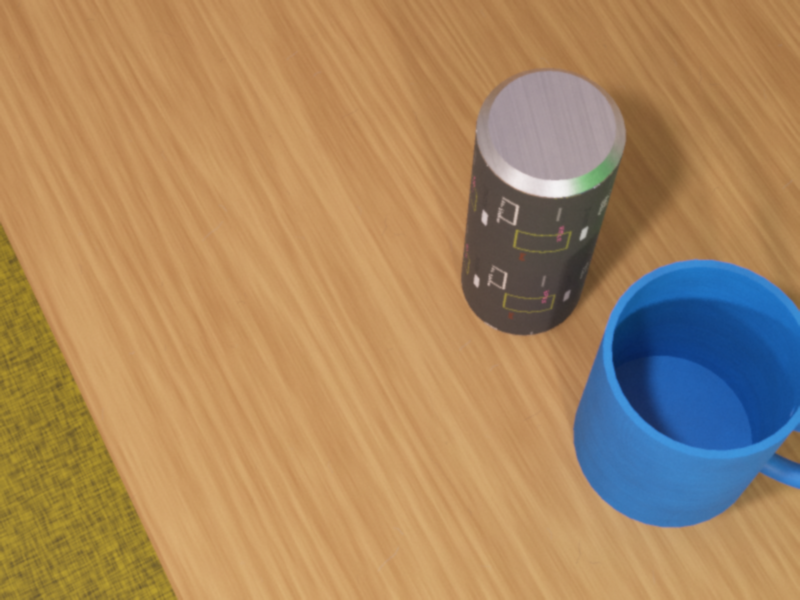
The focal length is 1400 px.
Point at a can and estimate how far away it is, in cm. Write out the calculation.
Pixel: (538, 197)
Endpoints: (469, 195), (605, 209)
Apparent size = sqrt((605 - 469)^2 + (209 - 195)^2) = 137 px
True size ≈ 5.1 cm
Depth = focal length * true size / apparent size = 1400 * 5.1 / 137 = 52.1 cm
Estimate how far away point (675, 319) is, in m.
0.56
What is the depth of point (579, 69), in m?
0.66
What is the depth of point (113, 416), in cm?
59.0
